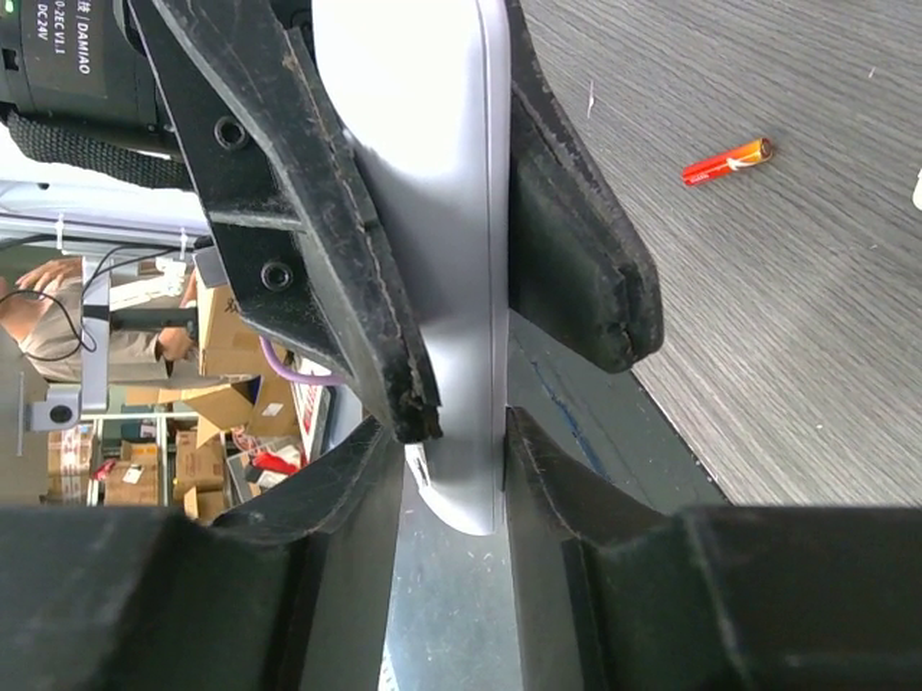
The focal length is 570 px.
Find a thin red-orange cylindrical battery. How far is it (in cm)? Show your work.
Location: (757, 151)
Endpoints: (683, 179), (770, 146)
Size in the image = sqrt((770 - 683)**2 + (179 - 146)**2) = 93 px
Real size ~ 4.2 cm
Depth = focal length * real size / size in the image = 570 * 4.2 / 93 = 25.7 cm
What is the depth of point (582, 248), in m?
0.069
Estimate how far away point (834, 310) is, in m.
0.230
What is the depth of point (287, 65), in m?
0.079
